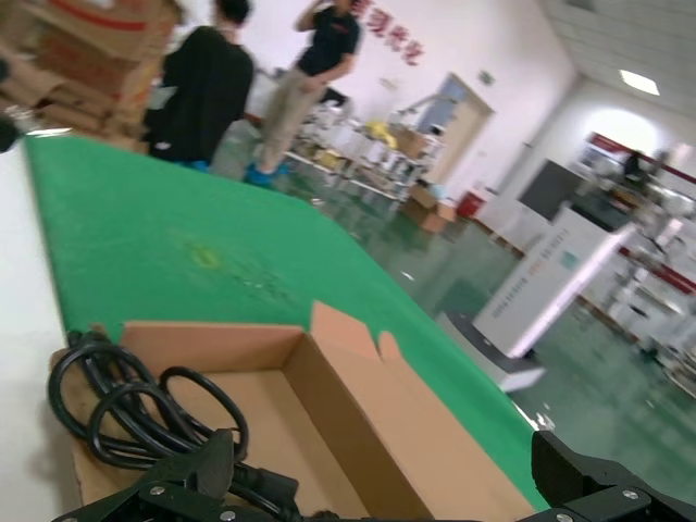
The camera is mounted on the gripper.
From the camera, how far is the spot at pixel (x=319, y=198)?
It's 4.22 m away.
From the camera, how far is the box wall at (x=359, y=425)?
It's 0.37 m away.
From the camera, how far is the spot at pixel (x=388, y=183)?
It's 5.61 m away.
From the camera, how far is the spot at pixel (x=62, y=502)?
It's 0.24 m away.
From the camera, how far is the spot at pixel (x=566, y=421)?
It's 2.78 m away.
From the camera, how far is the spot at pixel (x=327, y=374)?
It's 0.40 m away.
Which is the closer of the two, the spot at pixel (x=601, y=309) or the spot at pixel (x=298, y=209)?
That's the spot at pixel (x=298, y=209).
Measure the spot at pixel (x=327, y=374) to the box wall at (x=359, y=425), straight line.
Best guess: 0.06 m.
